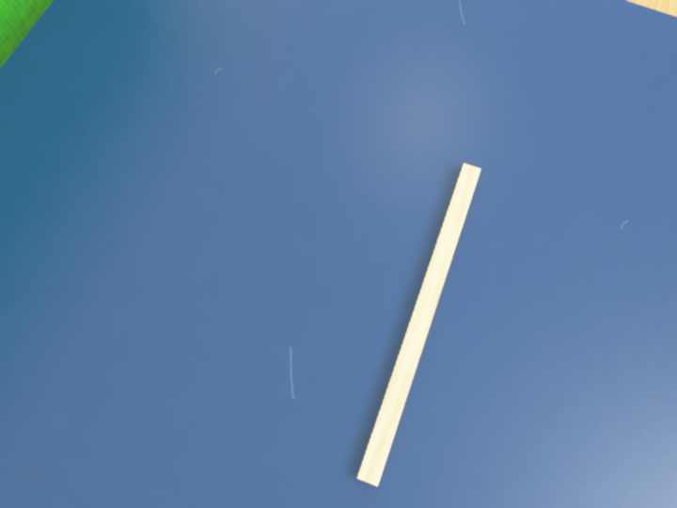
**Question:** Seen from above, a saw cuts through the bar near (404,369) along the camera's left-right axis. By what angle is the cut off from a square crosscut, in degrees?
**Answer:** 21

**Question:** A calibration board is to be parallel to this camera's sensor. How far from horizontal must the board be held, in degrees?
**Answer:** 20

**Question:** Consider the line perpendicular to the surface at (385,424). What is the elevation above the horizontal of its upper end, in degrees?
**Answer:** 90

